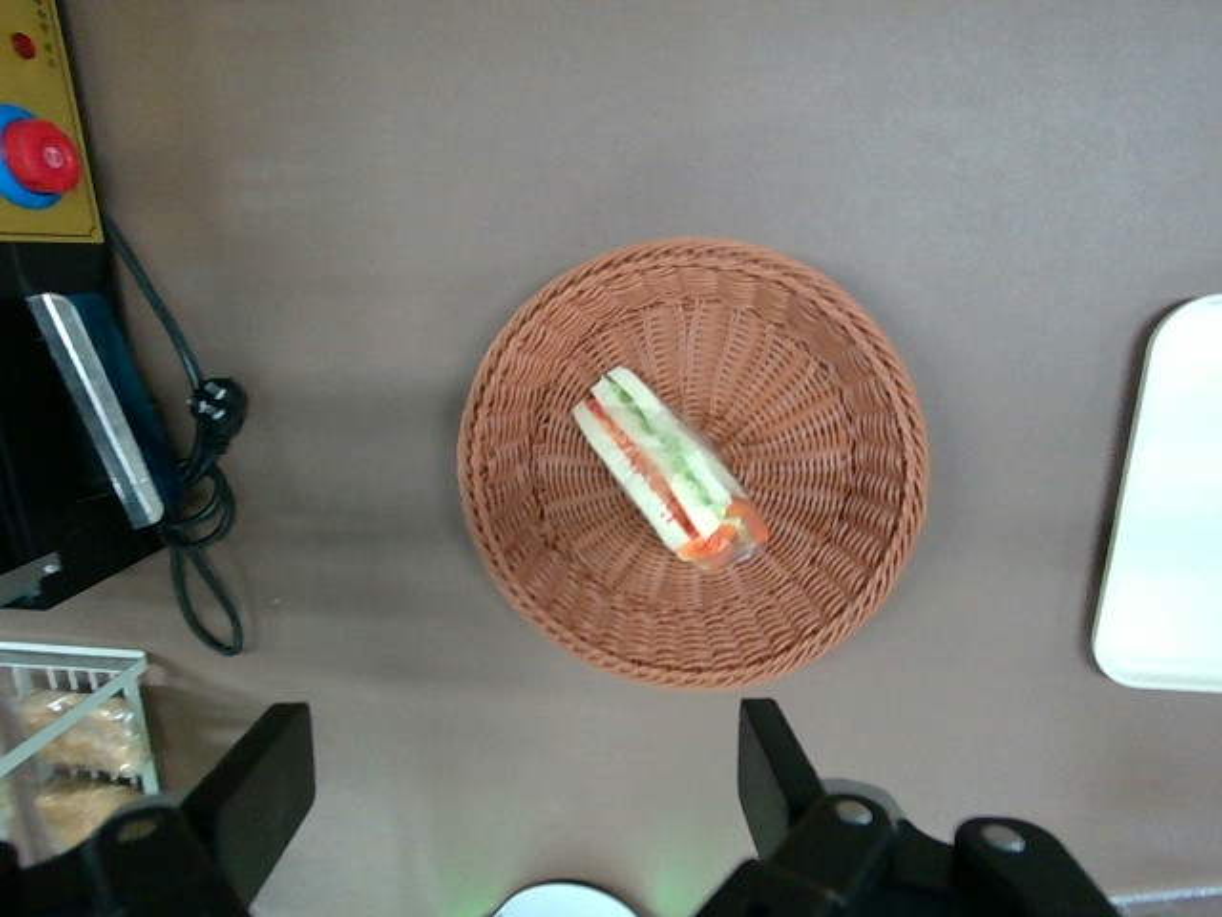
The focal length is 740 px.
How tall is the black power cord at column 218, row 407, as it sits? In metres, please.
Approximately 0.030 m

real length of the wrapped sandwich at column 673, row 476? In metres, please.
Approximately 0.143 m

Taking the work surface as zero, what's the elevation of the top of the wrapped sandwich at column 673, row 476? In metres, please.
Approximately 0.131 m

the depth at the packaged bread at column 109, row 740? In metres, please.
Approximately 0.612 m

